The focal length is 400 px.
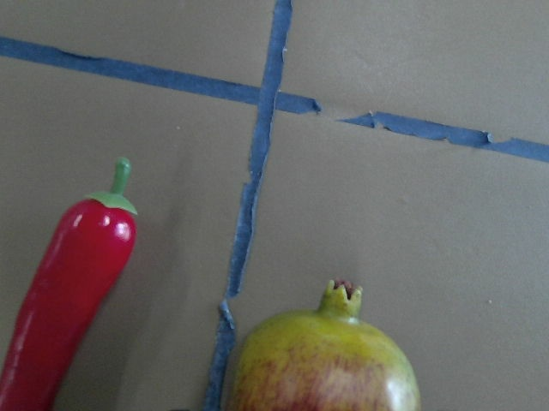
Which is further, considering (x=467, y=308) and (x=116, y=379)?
(x=467, y=308)

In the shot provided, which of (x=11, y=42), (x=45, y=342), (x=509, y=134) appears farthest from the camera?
(x=509, y=134)

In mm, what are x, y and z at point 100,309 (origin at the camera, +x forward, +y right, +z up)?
(189, -83, -50)

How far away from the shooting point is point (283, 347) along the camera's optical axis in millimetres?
137

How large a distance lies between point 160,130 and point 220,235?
2.44 inches

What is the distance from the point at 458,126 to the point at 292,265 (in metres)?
0.121

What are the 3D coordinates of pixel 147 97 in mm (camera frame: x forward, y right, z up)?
(204, -66, 55)

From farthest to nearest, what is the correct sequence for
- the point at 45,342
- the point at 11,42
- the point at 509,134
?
the point at 509,134 → the point at 11,42 → the point at 45,342

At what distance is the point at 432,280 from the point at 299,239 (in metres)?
0.074

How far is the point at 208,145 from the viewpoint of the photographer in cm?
20.4

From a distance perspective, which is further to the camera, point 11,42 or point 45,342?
point 11,42

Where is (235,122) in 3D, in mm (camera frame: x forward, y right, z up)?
(207, -21, 43)

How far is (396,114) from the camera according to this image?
21.8 cm

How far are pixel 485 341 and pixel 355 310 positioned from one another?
0.324 feet

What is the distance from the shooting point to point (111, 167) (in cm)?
19.8

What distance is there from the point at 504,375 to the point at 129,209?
208mm

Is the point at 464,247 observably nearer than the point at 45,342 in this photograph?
No

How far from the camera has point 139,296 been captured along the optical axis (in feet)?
0.629

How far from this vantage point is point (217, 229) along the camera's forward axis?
199 millimetres

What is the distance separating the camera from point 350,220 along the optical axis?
0.682 feet

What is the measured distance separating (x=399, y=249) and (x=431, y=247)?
1.8 centimetres

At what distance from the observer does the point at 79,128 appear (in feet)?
0.651

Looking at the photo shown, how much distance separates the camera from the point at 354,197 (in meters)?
0.210
